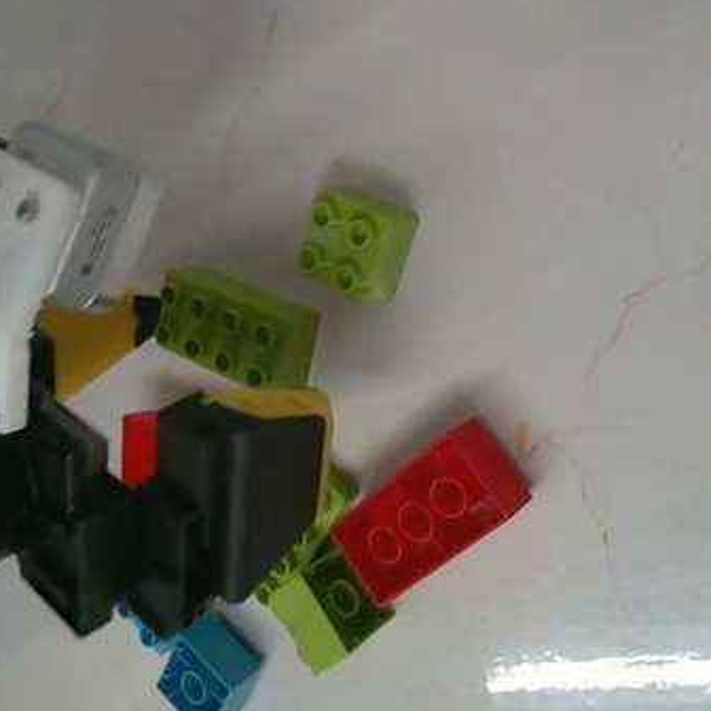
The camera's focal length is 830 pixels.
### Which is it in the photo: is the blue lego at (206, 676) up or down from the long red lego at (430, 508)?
down

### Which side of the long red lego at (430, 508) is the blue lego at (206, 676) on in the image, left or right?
left

